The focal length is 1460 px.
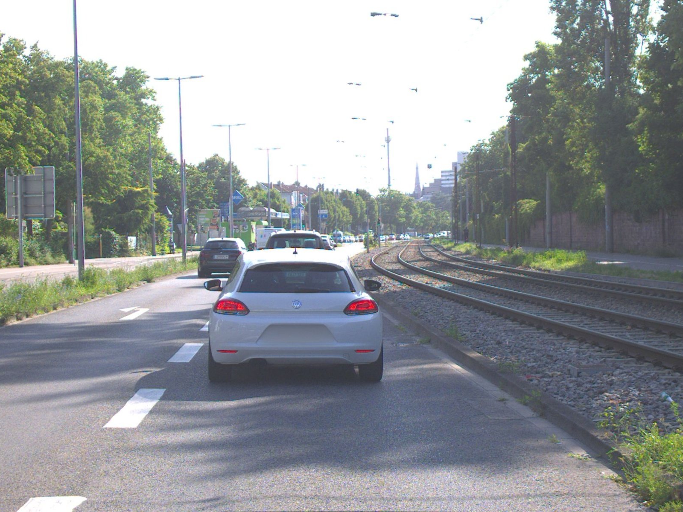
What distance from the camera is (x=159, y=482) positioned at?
9.11 meters

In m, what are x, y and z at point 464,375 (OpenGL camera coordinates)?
(1.36, -1.32, -16.20)

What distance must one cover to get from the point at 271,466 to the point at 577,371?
6.14 meters

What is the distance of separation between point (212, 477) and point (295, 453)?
38.3 inches

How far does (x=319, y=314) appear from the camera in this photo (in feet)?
45.7

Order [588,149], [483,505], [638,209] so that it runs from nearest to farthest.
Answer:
[483,505] < [638,209] < [588,149]

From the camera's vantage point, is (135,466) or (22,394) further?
(22,394)

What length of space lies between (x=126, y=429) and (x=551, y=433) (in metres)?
3.36

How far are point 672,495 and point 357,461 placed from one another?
104 inches

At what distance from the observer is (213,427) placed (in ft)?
39.4

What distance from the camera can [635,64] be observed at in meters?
71.4

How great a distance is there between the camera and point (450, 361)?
18.2 metres

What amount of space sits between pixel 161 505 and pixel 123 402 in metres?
5.32

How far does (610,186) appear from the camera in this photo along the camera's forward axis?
76.6 metres

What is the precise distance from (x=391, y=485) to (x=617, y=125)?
61510 mm

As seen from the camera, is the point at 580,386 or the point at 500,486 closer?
the point at 500,486

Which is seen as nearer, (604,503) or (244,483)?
(604,503)

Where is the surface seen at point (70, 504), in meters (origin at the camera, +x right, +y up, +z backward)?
(-1.54, -1.41, -8.32)

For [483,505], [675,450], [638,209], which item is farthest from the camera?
[638,209]

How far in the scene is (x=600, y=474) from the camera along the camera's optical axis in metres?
9.41

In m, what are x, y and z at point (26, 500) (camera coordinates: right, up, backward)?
(-1.81, -1.40, -8.42)

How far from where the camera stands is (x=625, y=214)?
71.0 m

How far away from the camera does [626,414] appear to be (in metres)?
11.9
